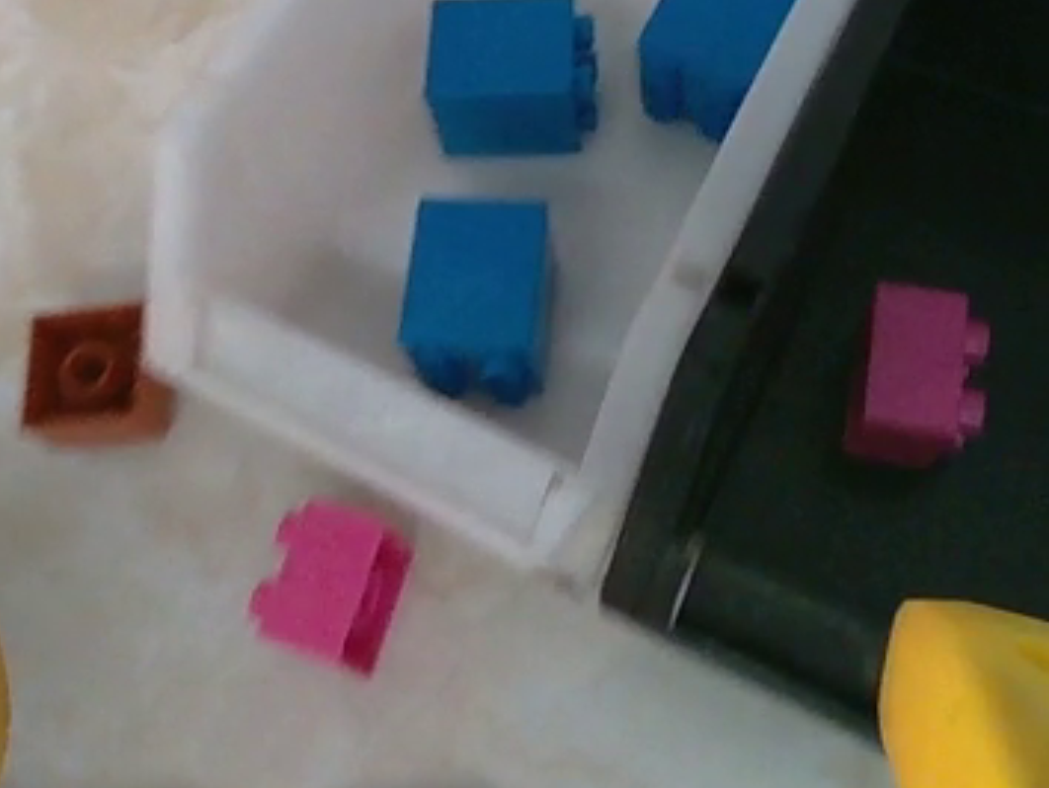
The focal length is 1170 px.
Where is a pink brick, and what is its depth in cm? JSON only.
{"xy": [917, 410], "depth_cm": 24.3}
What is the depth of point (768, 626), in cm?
22.9
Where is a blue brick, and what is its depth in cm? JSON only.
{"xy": [712, 31], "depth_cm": 29.5}
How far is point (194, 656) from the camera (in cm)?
27.9
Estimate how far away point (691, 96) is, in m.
0.304
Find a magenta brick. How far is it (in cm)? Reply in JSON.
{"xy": [330, 602], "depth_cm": 24.9}
